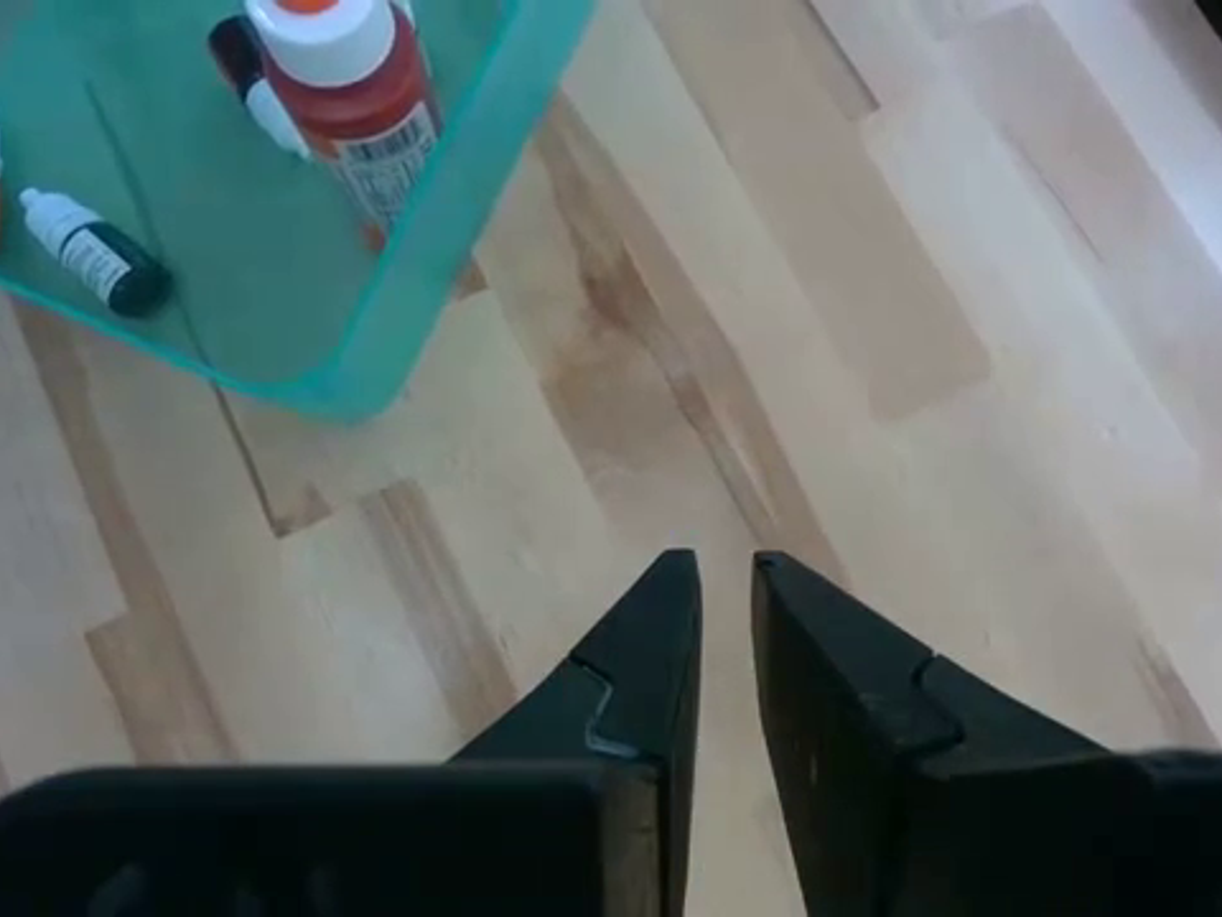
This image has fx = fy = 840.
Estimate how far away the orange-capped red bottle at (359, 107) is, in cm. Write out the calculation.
Real span ≈ 3.0 cm
Edge pixels: (302, 127), (430, 84)
Apparent span = sqrt((430 - 302)^2 + (127 - 84)^2) = 135 px
Distance from the camera = focal length * real span / apparent span = 840 * 3.0 / 135 = 18.7 cm
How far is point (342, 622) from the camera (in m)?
0.235
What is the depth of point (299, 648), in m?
0.233
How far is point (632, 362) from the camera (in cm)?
25.6
